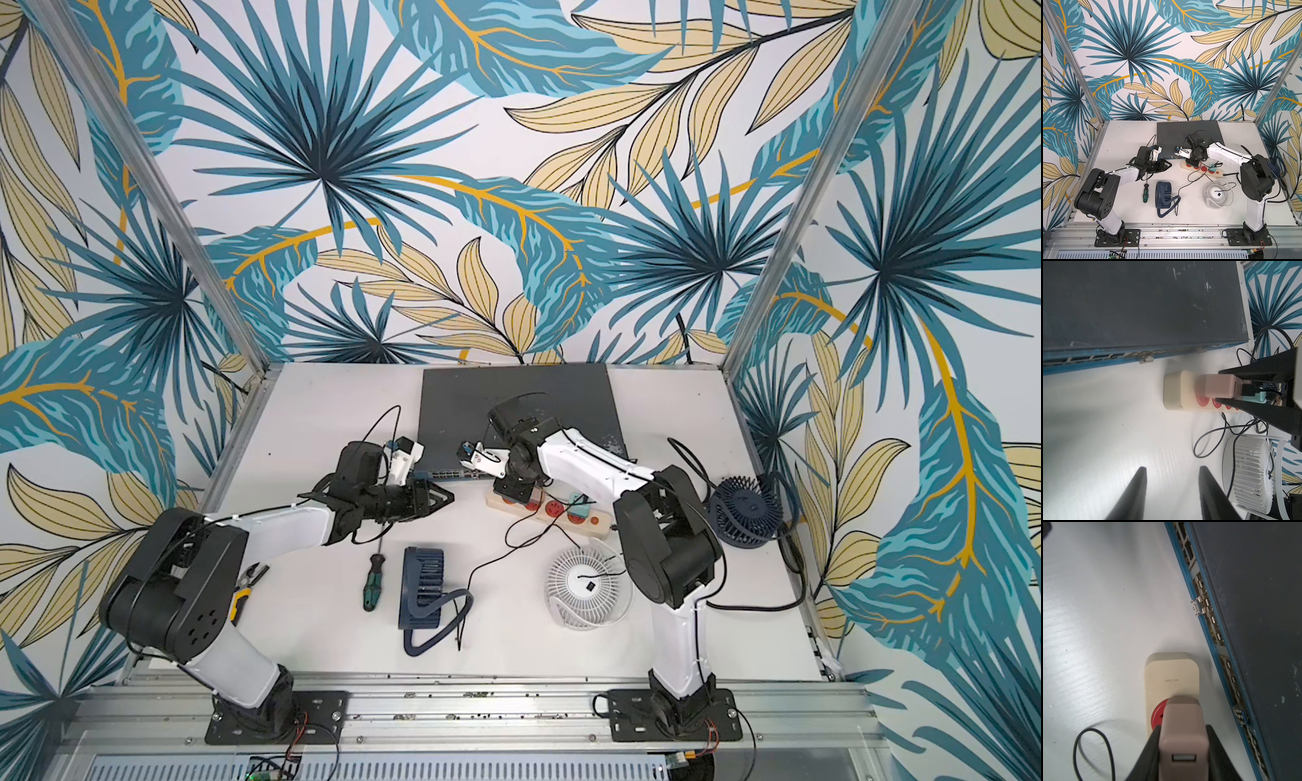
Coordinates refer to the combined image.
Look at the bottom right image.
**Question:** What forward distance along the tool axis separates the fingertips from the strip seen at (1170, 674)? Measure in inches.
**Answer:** 1.3 inches

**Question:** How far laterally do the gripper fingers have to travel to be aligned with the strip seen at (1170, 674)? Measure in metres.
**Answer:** left: 0.010 metres

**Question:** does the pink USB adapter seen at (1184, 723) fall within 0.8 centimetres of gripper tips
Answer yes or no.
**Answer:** no

